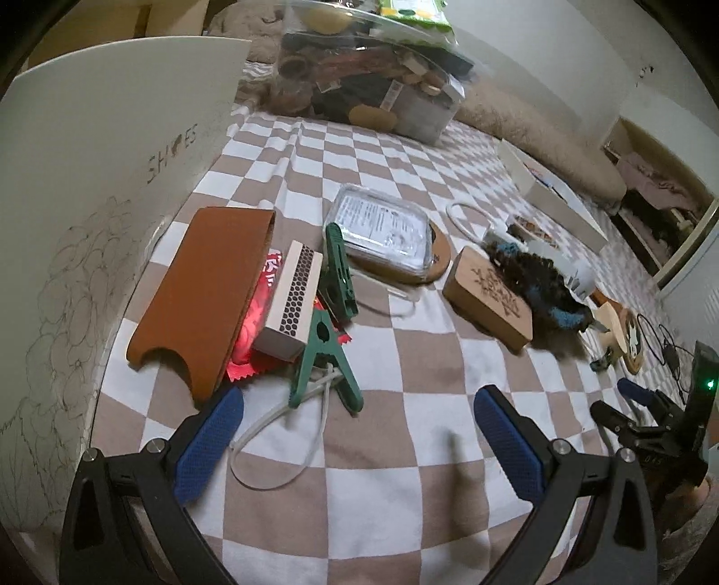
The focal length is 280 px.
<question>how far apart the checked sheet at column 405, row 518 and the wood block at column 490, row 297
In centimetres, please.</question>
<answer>Just about 14.6 cm.</answer>
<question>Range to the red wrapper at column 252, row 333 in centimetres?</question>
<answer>About 11.2 cm.</answer>
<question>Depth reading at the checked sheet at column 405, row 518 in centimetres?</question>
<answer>Looks like 8.8 cm.</answer>
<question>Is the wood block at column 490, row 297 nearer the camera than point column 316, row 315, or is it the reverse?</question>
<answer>The nearer one is point column 316, row 315.</answer>
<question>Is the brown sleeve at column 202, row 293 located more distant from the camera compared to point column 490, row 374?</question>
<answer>Nope.</answer>
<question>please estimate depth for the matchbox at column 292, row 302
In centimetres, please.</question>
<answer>About 11.1 cm.</answer>
